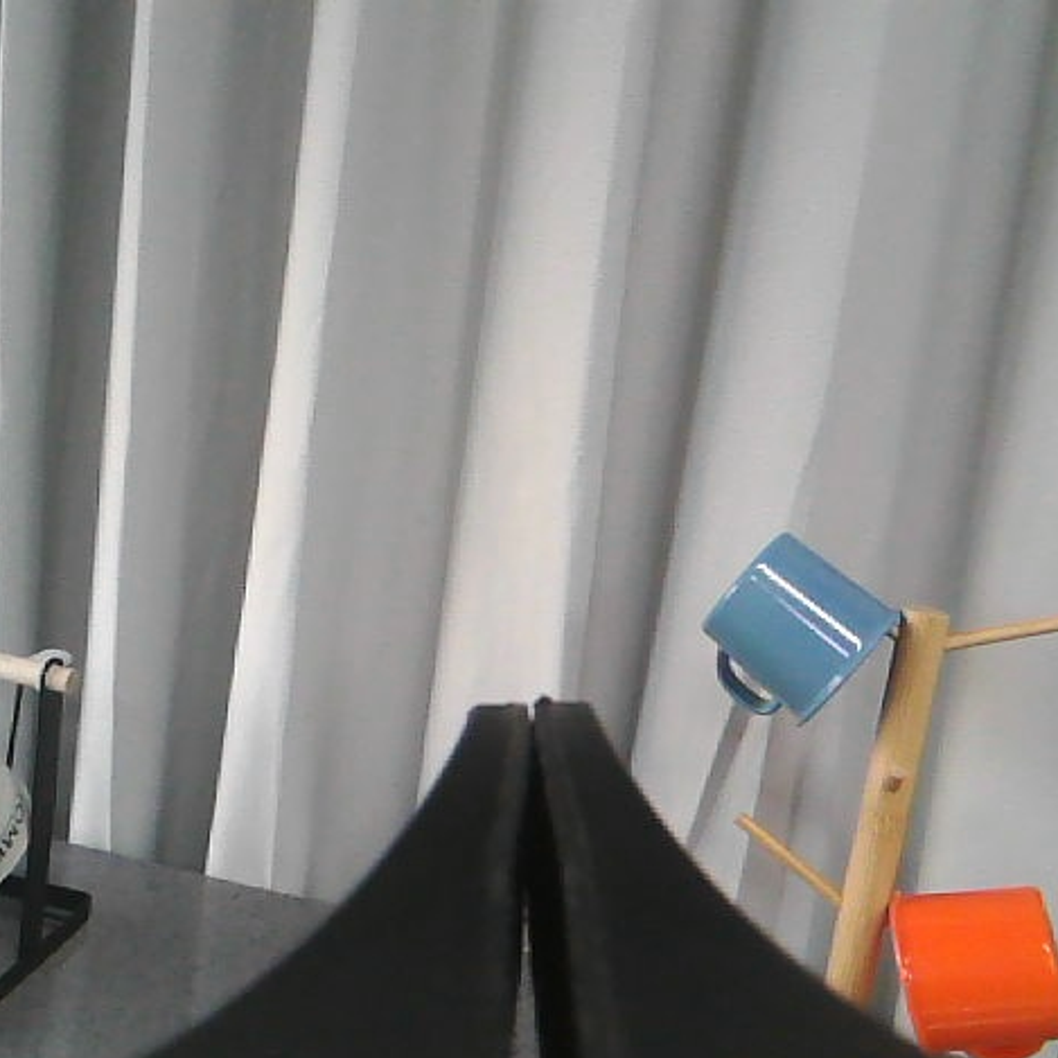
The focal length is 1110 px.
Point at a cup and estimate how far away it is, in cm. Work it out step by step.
Location: (792, 626)
Endpoints: (736, 583), (845, 681)
Size in pixels = √((845 - 736)² + (681 - 583)²) = 147 px
Actual size ≈ 6.6 cm
Distance = focal length × actual size / size in pixels = 1110 × 6.6 / 147 = 49.8 cm
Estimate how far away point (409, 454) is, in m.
0.725
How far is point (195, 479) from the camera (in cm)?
74.7
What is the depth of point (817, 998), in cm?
6.5
